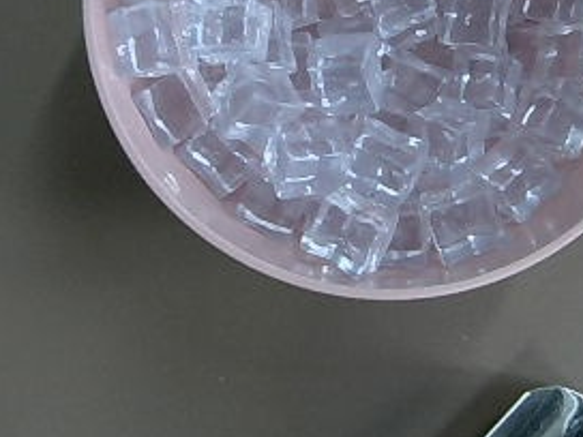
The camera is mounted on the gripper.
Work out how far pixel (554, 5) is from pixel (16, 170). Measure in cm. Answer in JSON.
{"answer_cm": 22.7}

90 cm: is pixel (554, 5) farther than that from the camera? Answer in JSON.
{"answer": false}

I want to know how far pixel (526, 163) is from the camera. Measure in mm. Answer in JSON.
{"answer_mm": 348}

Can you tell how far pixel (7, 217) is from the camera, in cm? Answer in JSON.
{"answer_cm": 41.5}

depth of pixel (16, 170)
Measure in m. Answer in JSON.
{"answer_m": 0.416}

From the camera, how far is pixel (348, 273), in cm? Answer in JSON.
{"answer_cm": 33.0}

